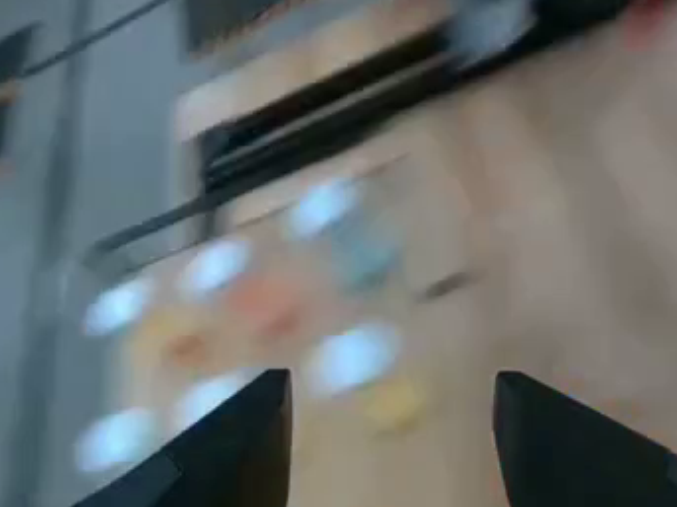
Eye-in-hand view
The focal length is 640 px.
Pixel column 601, row 409 — depth? 1.3 ft
Give me the difference in range between pixel column 32, row 494 and pixel column 583, row 137, the first being farther. 3.7 ft
which is deeper pixel column 103, row 135 or pixel column 34, row 478 pixel column 103, row 135
Which of these two is further from the camera: pixel column 14, row 50, pixel column 543, row 496? pixel column 14, row 50
